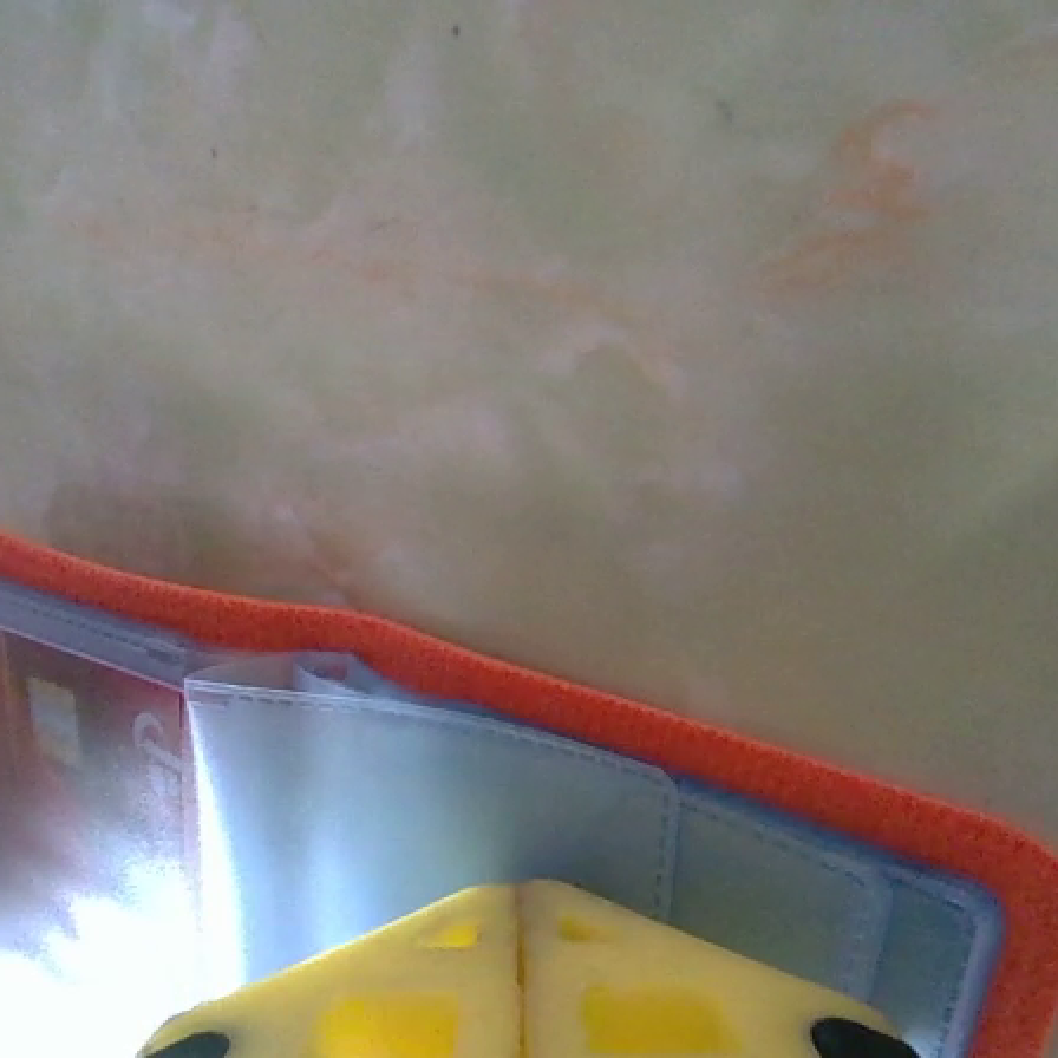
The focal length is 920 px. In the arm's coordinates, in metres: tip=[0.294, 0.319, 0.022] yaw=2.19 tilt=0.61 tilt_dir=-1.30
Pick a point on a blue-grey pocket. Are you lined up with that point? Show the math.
Blue-grey pocket: at (447, 804)
Spot straight below the gripper: (559, 889)
Gap right in the image ≈ -0.009 m
Gap up in the image ≈ 0.011 m
Image right, in the arm's axes = (cos(yaw), sin(yaw)) = (cos(2.19), sin(2.19)) = (-0.580, 0.814)
Image up, in the arm's axes = (-sin(yaw), cos(yaw)) = (-0.814, -0.580)
Move = gap right × image right + gap up × image up = -0.009 × (-0.580, 0.814) + 0.011 × (-0.814, -0.580) = (-0.004, -0.014) m
Target = tip + move = (0.294, 0.319) + (-0.004, -0.014) = (0.290, 0.305) m
Length of the move = √((-0.004)² + (-0.014)²) = 0.015 m
Lined up (within 0.02 m)? 0.015 < 0.02, so yes
